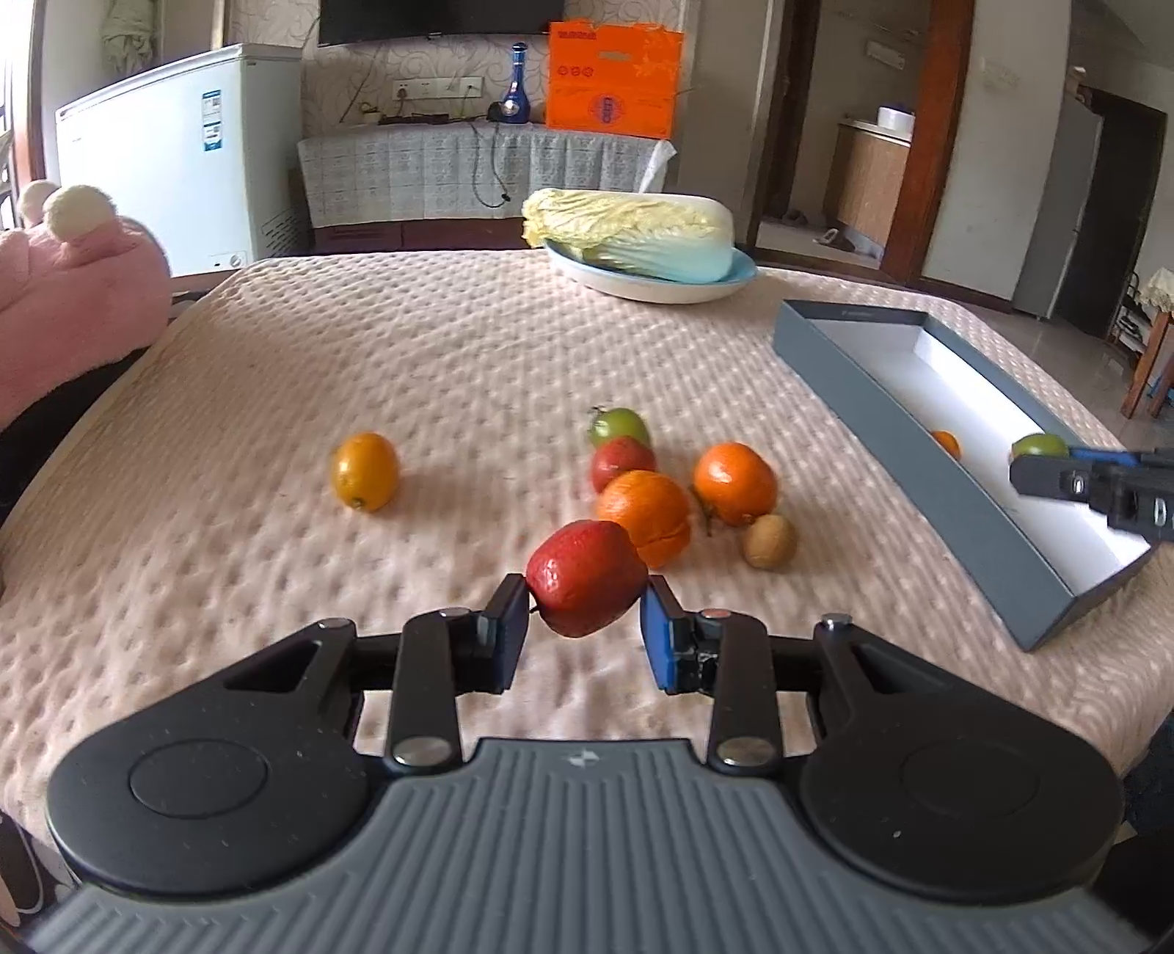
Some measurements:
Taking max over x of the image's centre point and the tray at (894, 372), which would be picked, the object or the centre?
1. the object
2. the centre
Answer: 1. the object
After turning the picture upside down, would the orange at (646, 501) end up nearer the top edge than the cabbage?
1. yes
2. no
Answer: 1. yes
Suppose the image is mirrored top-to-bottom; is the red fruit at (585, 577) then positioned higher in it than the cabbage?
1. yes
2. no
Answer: 1. yes
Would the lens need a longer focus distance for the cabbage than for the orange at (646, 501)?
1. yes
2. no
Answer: 1. yes
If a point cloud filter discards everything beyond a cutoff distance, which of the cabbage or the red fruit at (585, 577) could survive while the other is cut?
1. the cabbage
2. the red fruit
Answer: 2. the red fruit
